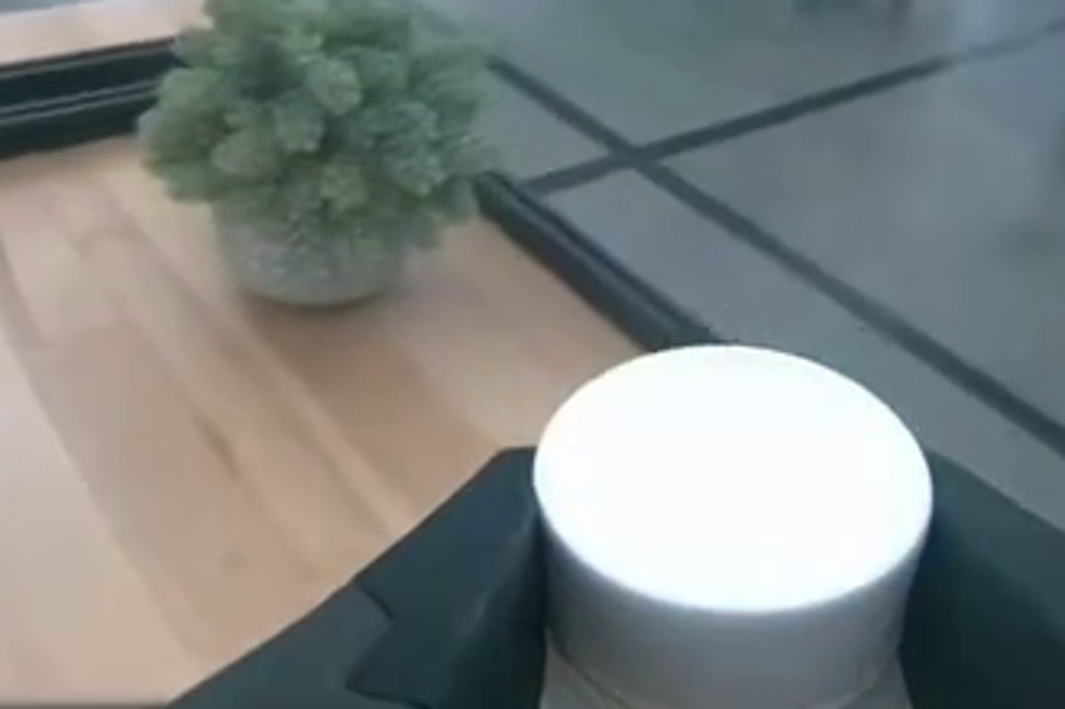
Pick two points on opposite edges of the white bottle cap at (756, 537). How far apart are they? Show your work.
Physical size ≈ 3.1 cm
Edge pixels: (551, 537), (924, 537)
Apparent size = 924 − 551 = 373 px
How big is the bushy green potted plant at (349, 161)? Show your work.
Physical size ≈ 13.3 cm
Edge pixels: (177, 53), (448, 223)
Apparent size = √((448 − 177)² + (223 − 53)²) = 320 px
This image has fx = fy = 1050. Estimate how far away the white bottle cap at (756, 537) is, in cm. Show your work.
Distance = focal length × physical size ÷ apparent size = 1050 × 3.1 ÷ 373 = 8.7 cm
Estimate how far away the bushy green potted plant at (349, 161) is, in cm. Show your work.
Distance = focal length × physical size ÷ apparent size = 1050 × 13.3 ÷ 320 = 43.6 cm
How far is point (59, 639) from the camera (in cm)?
34.5
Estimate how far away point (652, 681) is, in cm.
8.8
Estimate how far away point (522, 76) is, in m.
2.872
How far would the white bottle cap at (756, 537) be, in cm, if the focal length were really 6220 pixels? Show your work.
Distance = focal length × physical size ÷ apparent size = 6220 × 3.1 ÷ 373 = 51.7 cm
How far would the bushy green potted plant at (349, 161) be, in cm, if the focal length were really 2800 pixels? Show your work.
Distance = focal length × physical size ÷ apparent size = 2800 × 13.3 ÷ 320 = 116.4 cm
